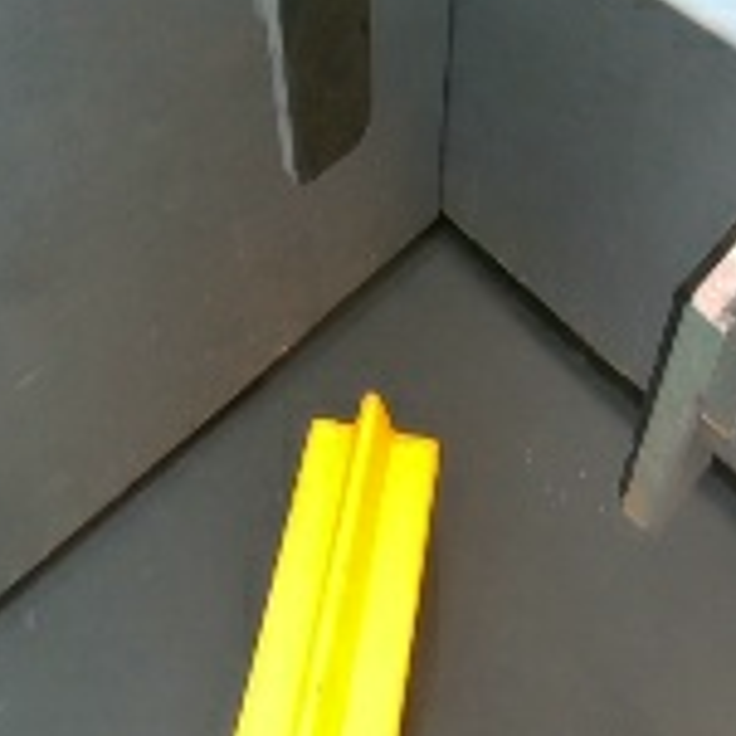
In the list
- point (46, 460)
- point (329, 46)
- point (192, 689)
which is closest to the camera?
point (329, 46)

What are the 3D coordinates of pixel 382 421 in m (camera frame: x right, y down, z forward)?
(0.006, 0.016, 0.301)

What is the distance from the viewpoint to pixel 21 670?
0.305 meters

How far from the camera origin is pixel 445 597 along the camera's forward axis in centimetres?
31.0

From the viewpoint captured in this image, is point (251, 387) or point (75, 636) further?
point (251, 387)

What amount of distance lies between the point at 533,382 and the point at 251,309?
0.136 metres

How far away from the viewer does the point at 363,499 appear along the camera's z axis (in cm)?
28.1

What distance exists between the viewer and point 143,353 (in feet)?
1.115

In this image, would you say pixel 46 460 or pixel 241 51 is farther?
pixel 241 51

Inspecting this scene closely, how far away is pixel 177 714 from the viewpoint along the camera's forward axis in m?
0.292

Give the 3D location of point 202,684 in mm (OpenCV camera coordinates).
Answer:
(-65, 93, 297)

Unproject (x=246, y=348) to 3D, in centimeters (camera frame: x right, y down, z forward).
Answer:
(-5.6, -0.6, 36.1)

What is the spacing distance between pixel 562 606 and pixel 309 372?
0.146 meters

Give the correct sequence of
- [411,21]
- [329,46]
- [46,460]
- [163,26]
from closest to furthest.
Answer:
1. [329,46]
2. [46,460]
3. [163,26]
4. [411,21]

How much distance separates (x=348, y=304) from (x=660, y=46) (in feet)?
0.571

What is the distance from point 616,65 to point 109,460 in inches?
10.55

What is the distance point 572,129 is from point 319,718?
24.7 cm

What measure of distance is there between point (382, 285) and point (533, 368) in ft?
0.279

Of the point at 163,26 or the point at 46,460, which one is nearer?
the point at 46,460

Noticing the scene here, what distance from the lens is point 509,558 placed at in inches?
12.46

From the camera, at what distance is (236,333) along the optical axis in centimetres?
35.9

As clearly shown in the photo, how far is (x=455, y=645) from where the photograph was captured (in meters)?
0.299

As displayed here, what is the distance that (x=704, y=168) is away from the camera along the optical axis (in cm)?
33.6
